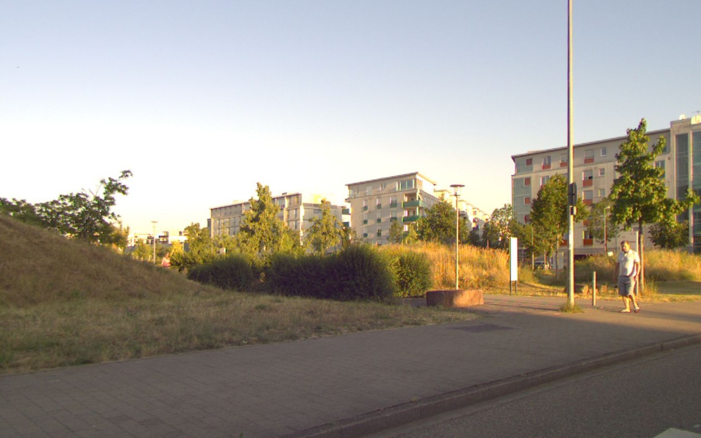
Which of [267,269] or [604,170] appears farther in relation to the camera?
[604,170]

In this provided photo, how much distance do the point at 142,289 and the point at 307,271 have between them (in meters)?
5.15

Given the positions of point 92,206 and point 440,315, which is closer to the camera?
point 440,315

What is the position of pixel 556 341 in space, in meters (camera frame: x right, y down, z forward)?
(3.13, 1.82, 8.66)

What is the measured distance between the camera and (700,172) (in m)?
74.8

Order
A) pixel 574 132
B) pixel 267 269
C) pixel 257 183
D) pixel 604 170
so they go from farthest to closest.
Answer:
pixel 604 170
pixel 257 183
pixel 267 269
pixel 574 132

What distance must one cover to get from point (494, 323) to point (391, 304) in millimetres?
3462

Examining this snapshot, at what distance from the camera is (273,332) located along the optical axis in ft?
28.0

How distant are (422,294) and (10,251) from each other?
12.3 metres

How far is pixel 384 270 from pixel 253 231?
79.2 feet

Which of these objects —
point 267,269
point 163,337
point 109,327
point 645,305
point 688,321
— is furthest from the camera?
point 267,269

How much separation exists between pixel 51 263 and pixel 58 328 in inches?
298

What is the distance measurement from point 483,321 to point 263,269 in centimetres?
1150

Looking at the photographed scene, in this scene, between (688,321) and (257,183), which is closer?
(688,321)

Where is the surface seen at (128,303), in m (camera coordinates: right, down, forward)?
(-5.29, 1.94, 12.46)

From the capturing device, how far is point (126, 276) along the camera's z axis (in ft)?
52.0

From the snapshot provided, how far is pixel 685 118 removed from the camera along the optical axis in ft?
249

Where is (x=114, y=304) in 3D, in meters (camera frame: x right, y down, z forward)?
(-5.59, 1.93, 12.32)

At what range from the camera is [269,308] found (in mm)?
11539

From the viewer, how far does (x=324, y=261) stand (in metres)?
17.1

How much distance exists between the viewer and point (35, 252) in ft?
49.1

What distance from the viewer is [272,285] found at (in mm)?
18875

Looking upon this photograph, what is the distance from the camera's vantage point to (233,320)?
30.5 ft
